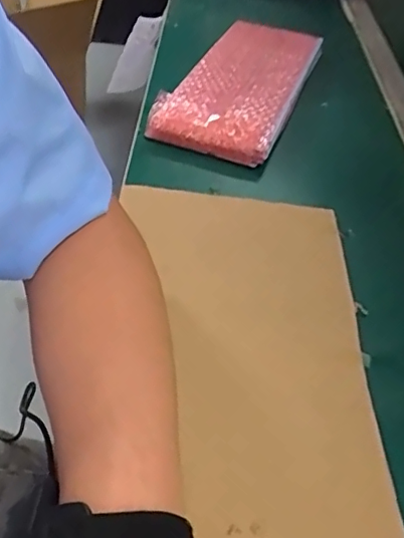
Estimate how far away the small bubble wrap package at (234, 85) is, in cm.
70.0
